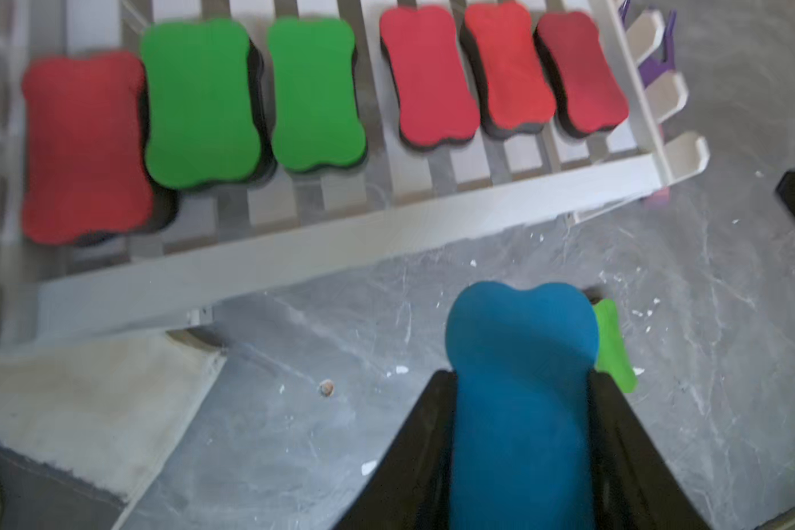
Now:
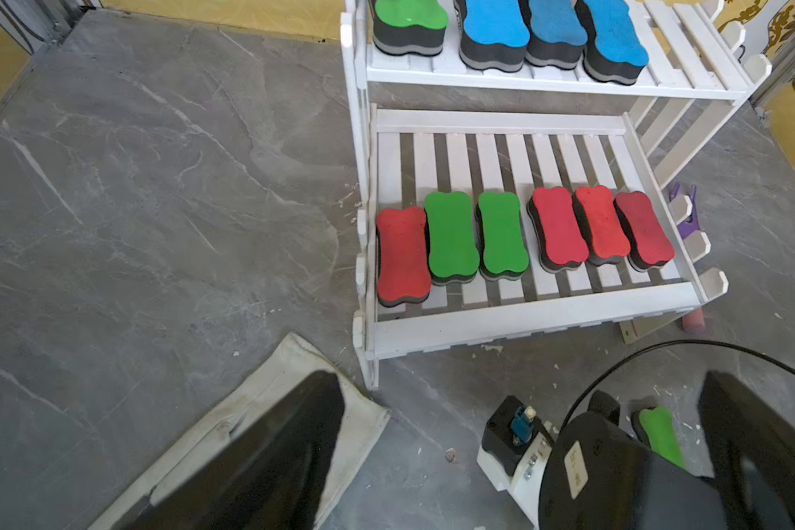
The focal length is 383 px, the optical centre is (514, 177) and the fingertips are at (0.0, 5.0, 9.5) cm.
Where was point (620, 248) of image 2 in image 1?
[539, 110]
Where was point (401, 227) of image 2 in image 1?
[82, 94]
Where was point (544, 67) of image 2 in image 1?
out of view
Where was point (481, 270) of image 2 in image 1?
[276, 165]
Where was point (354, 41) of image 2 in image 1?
out of view
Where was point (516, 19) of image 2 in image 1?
out of view
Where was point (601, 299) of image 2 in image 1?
[504, 194]
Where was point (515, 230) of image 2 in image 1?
[340, 88]
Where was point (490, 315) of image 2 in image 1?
[301, 242]
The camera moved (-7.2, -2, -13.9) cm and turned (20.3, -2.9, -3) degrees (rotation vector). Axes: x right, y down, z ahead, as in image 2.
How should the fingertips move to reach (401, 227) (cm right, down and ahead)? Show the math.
In image 1: (82, 94)
Lens distortion: small
Without the rotation = (82, 94) rotated by (-20.3, 2.9, 3) degrees = (133, 212)
Shift in x = 133 - 401 = -268 px
Pixels from centre = 133 - 514 = -381 px
Depth = (focal length * move right - pixels from centre * move ahead) / shift = (383 * (-7.2) - (-381) * (-13.9)) / (-268) = (-2757.6 - 5295.9) / (-268) = -8053.5 / (-268) = 30.1 cm
Right of the camera ~ -8.9 cm
Down from the camera ~ 3.7 cm
Offset = (right, down, depth) - fingertips = (-8.9, 3.7, 30.1) - (0.0, 5.0, 9.5) = (-8.9, -1.3, 20.6) cm
Between the fingers? no
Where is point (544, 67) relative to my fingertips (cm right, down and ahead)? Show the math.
In image 1: out of view, so can't triangulate
Estimated depth ~ 24.3 cm
Right of the camera ~ 1.9 cm
Down from the camera ~ -6.5 cm
Offset = (right, down, depth) - fingertips = (1.9, -6.5, 24.3) - (0.0, 5.0, 9.5) = (1.9, -11.5, 14.8) cm
Between the fingers? no
